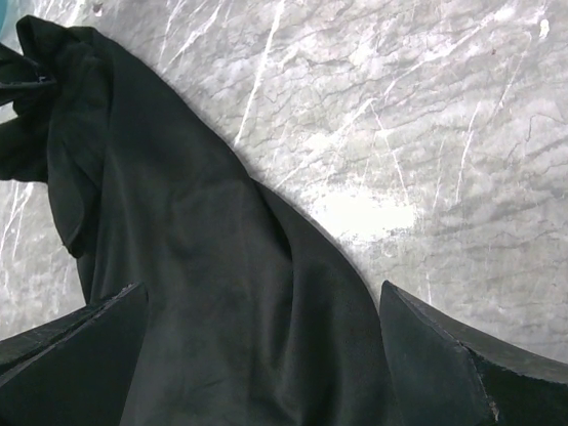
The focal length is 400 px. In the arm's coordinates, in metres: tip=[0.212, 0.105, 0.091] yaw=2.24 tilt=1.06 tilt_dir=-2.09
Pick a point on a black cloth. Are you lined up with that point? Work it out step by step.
Black cloth: at (261, 389)
Where the gripper would land, going straight down: (351, 288)
Offset right in the picture: about -0.054 m
Offset up in the picture: about -0.060 m
Picture right, in the arm's axes = (cos(yaw), sin(yaw)) = (cos(2.24), sin(2.24)) = (-0.620, 0.784)
Picture up, in the arm's axes = (-sin(yaw), cos(yaw)) = (-0.784, -0.620)
Move = offset right * picture right + offset up * picture up = -0.054 * (-0.620, 0.784) + (-0.060) * (-0.784, -0.620) = (0.081, -0.005) m
Goal = tip + move = (0.212, 0.105) + (0.081, -0.005) = (0.293, 0.100) m
Distance to move = sqrt(0.081^2 + (-0.005)^2) = 0.081 m
Lined up (within 0.02 m)? 0.081 >= 0.02, so no
